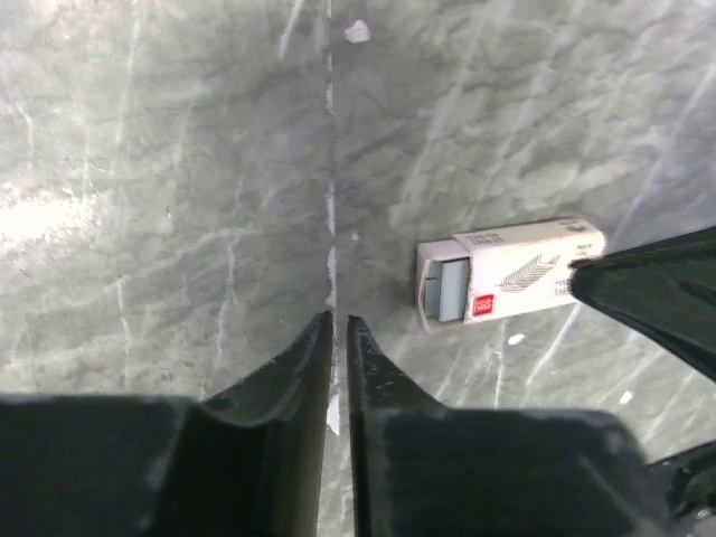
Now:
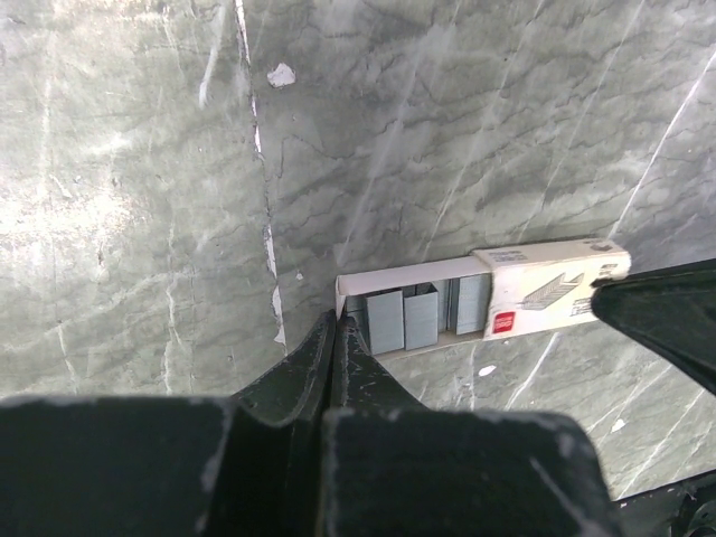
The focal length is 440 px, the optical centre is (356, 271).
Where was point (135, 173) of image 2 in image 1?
[211, 123]
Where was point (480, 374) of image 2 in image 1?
[509, 342]
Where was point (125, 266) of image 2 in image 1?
[191, 219]
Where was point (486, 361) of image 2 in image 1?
[515, 330]
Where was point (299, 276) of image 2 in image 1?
[354, 237]
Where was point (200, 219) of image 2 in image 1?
[268, 174]
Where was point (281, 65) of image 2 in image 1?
[359, 21]
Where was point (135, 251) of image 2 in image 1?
[203, 203]
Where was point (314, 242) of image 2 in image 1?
[372, 202]
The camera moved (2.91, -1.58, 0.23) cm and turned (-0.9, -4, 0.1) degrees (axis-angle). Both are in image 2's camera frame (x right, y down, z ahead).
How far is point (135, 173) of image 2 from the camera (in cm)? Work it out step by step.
In image 1: (211, 123)
Lens distortion: small
With the camera's turn undone = (211, 123) rotated by (0.9, 4, -0.1) degrees = (243, 119)
Disparity in x = 243 - 135 = 108 px
Pixels from centre = 243 - 356 = -113 px
Depth = (focal length × move right - pixels from centre × move ahead) / disparity = (440 × 2.91 - (-113) × 0.23) / 108 = (1280.4 - (-25.99)) / 108 = 1306.39 / 108 = 12.1 cm
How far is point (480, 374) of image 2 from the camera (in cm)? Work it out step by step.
In image 1: (509, 342)
Lens distortion: small
With the camera's turn undone = (509, 342) rotated by (0.9, 4, -0.1) degrees = (544, 336)
Disparity in x = 544 - 480 = 64 px
Pixels from centre = 544 - 356 = 188 px
Depth = (focal length × move right - pixels from centre × move ahead) / disparity = (440 × 2.91 - 188 × 0.23) / 64 = (1280.4 - 43.24) / 64 = 1237.16 / 64 = 19.3 cm
